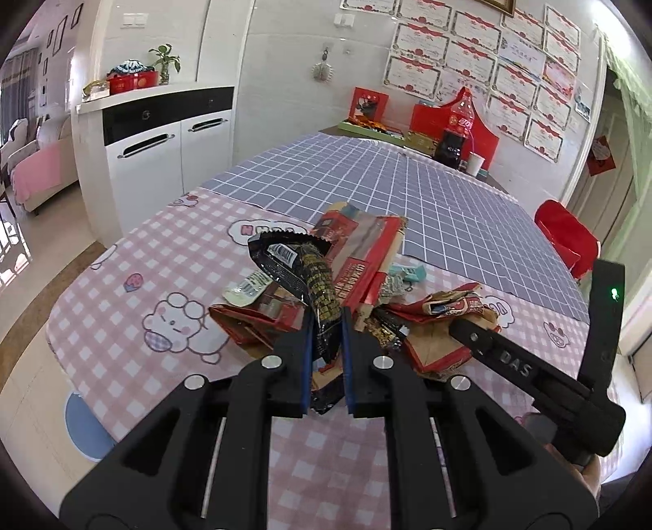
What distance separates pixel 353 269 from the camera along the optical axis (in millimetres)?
198

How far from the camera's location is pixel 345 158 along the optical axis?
24.41 inches

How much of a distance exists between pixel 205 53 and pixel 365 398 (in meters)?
1.81

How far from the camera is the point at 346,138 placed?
2.620ft

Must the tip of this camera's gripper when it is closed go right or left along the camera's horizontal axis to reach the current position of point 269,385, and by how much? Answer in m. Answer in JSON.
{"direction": "left", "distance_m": 0.017}

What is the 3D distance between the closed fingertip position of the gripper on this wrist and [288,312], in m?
0.06

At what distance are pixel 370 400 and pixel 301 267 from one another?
8.2 centimetres

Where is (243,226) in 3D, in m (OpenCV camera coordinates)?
(-0.107, -0.032, 0.304)

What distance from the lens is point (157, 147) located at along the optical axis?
857 millimetres

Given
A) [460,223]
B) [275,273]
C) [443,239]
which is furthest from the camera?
[460,223]

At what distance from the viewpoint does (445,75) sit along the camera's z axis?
36.27 inches

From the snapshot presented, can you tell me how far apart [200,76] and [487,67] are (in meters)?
1.67

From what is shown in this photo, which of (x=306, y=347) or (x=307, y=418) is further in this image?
(x=307, y=418)

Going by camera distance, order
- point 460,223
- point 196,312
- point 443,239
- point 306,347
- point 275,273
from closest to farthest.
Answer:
point 306,347
point 275,273
point 196,312
point 443,239
point 460,223

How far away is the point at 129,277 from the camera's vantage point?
196mm

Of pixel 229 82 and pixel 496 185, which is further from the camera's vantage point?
pixel 229 82

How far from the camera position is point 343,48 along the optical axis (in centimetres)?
97.7

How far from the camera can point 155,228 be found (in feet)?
0.85

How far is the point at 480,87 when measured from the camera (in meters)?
0.89

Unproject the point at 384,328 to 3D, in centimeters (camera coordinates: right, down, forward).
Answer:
(4.4, 6.1, 18.8)

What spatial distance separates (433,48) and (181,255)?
1363 millimetres

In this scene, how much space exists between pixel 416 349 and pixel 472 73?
136.0 cm

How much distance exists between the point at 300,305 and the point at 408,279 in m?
0.15

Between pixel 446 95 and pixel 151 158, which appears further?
pixel 446 95

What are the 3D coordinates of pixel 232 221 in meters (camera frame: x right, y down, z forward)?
(-0.123, -0.039, 0.308)

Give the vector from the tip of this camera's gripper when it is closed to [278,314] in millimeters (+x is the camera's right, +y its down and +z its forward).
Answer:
(-37, 13, 55)

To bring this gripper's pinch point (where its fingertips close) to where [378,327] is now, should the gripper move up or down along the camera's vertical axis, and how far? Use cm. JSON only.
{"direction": "down", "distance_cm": 2.5}
